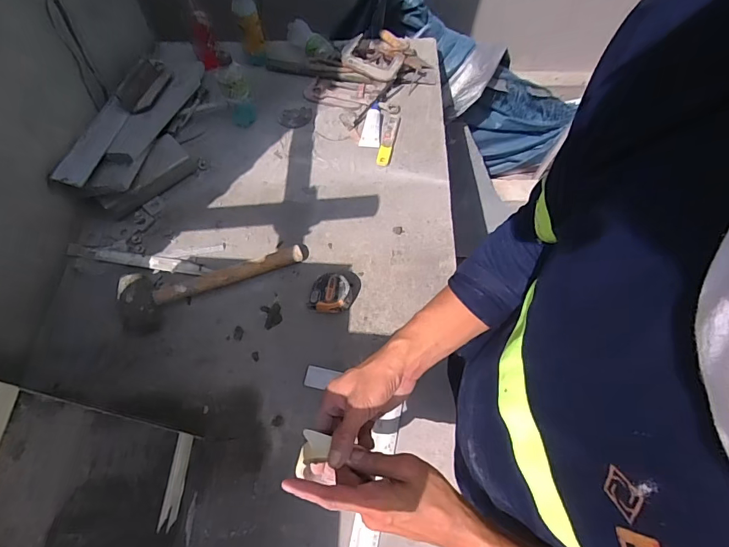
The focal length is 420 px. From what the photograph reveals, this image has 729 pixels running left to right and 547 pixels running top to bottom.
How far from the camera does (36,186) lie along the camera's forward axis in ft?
2.375

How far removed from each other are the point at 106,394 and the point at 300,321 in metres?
0.351

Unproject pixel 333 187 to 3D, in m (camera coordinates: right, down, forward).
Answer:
(-0.068, -0.186, 0.904)

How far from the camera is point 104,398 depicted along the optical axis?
699 millimetres

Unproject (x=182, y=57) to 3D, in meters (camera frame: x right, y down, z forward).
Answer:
(-0.470, -0.557, 1.063)

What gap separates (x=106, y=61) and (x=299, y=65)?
17.72 inches

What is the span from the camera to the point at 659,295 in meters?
0.195

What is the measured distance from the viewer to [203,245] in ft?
2.753

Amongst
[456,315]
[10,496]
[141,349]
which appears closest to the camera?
[10,496]

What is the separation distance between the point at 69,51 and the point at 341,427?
849mm

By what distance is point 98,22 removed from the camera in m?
0.901

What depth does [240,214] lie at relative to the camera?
874mm

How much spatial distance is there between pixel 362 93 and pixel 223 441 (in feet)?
2.674

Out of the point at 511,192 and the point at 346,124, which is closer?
the point at 346,124

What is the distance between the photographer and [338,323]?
2.532 feet

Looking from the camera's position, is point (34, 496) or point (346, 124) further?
point (346, 124)

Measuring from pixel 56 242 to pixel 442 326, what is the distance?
2.405 ft

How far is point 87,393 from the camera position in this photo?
2.290 feet

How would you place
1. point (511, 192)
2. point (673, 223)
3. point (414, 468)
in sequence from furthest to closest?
point (511, 192), point (414, 468), point (673, 223)

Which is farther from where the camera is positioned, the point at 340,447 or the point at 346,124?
the point at 346,124

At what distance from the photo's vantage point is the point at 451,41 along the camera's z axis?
1.212 metres

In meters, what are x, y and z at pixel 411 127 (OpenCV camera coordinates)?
(0.109, -0.344, 0.991)

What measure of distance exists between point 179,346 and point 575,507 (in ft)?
2.197
